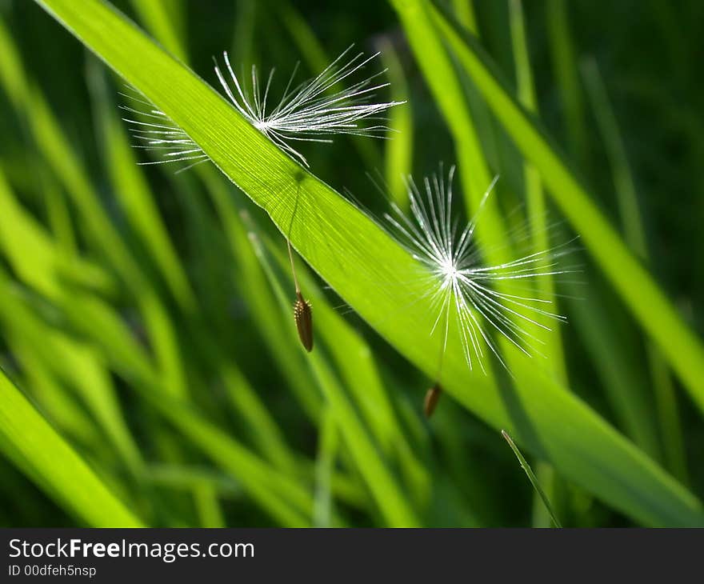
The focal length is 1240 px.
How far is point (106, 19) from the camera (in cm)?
5.5
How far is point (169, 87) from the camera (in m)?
0.06
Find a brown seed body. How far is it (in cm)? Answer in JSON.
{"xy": [304, 321], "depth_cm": 6.3}
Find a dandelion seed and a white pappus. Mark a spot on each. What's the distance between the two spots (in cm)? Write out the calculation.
Dandelion seed: pixel (470, 279), depth: about 6.9 cm
White pappus: pixel (281, 118), depth: about 6.6 cm
Offset across the image: about 1.3 cm
Depth offset = 6.9 - 6.6 = 0.3 cm
Straight-line distance = sqrt(offset across the image^2 + depth offset^2) = sqrt(1.3^2 + 0.3^2) = 1.3 cm
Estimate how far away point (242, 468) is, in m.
0.09
